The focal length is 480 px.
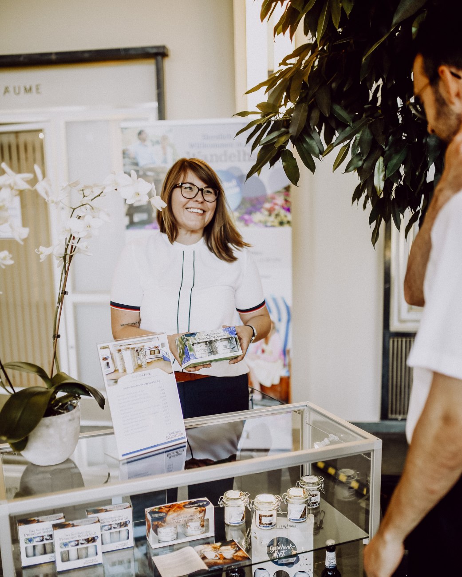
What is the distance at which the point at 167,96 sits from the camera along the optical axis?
12.0 feet

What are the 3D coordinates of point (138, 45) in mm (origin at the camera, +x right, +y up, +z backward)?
(-689, 1809, -3596)

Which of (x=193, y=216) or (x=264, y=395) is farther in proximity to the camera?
(x=264, y=395)

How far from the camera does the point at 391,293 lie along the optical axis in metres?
3.49

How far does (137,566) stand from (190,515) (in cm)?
16

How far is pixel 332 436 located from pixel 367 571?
17.0 inches

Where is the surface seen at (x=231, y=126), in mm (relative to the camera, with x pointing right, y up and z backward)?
(0, 1071, -3193)

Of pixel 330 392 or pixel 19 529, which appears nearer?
pixel 19 529

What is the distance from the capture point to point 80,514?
3.51 ft

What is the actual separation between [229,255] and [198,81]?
2243 millimetres

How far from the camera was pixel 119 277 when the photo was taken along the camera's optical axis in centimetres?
182

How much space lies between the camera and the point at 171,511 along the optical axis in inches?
45.8

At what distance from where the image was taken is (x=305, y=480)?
1.29 metres

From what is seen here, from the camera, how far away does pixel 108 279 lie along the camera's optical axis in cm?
378

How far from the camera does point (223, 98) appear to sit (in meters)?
3.64

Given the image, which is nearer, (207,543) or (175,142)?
(207,543)

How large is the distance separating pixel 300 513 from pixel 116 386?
0.57 m

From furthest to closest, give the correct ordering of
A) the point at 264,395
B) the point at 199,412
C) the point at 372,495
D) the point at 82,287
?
the point at 82,287, the point at 264,395, the point at 199,412, the point at 372,495

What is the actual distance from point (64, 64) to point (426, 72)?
3.48 metres

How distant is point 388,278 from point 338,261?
0.38m

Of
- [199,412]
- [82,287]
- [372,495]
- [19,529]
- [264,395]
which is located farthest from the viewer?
[82,287]

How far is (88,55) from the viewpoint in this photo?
11.6 feet

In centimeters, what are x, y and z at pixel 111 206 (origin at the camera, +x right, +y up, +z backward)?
(-93, 64, -376)
